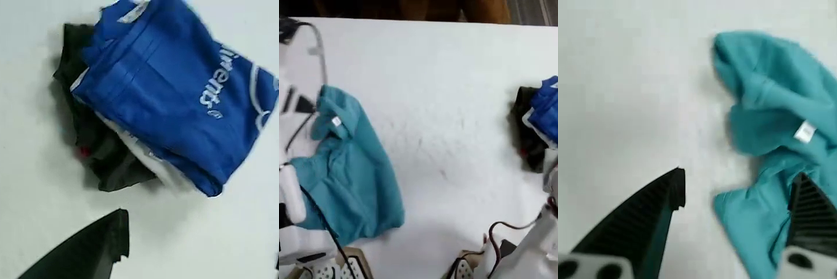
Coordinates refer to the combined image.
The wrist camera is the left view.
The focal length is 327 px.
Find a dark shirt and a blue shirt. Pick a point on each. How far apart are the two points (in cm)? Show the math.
Dark shirt: pixel (89, 139), depth ≈ 30.1 cm
Blue shirt: pixel (180, 94), depth ≈ 28.8 cm
Offset in the image plane ≈ 9.0 cm
Depth offset = 30.1 − 28.8 = 1.3 cm
Total distance = √(offset in the image plane² + depth offset²) = √(9.0² + 1.3²) = 9.1 cm
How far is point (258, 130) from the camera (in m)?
0.30
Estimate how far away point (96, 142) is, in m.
0.30
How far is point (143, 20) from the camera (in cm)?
29.8
